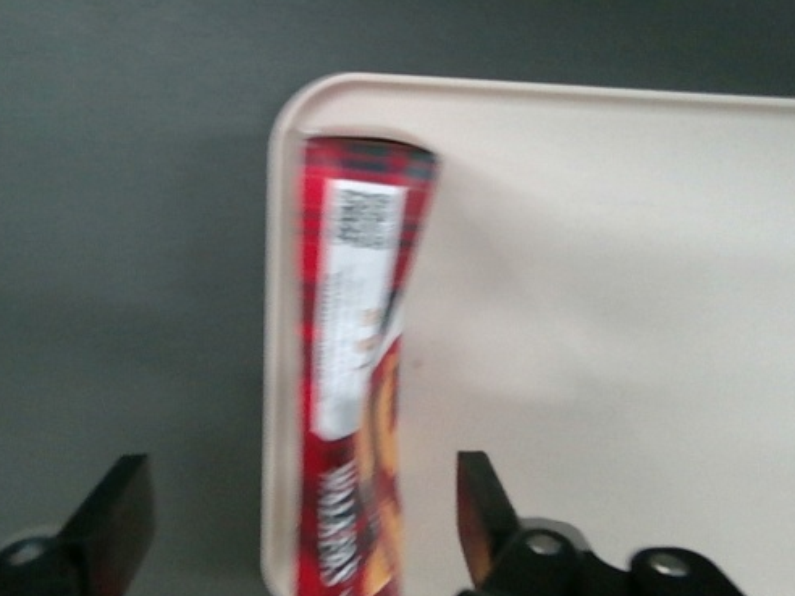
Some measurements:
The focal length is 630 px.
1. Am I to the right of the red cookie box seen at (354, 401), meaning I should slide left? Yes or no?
No
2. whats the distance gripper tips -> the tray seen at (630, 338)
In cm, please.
Looks like 19.0 cm.
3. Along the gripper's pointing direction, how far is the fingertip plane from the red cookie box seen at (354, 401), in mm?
18 mm more.
